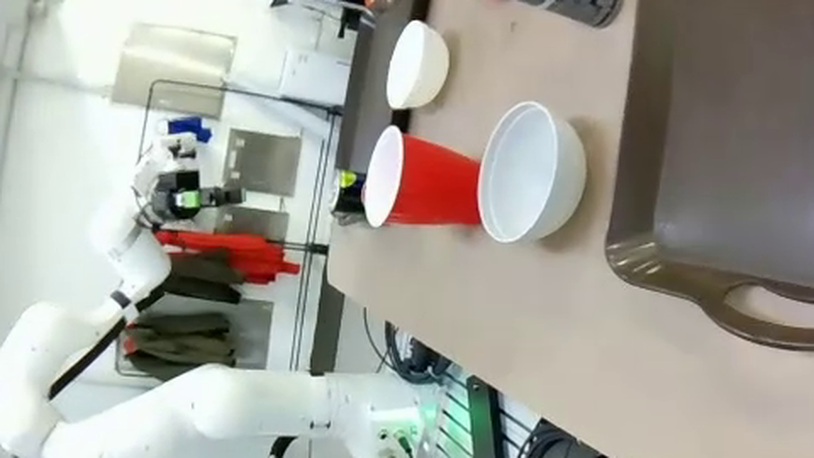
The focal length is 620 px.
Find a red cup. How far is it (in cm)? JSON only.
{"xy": [423, 182], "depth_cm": 55.3}
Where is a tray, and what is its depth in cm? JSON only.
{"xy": [799, 138], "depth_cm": 28.6}
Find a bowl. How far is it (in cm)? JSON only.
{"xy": [512, 182], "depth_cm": 52.5}
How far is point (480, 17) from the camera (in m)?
0.658
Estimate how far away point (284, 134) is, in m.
4.170
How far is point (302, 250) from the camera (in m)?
4.365
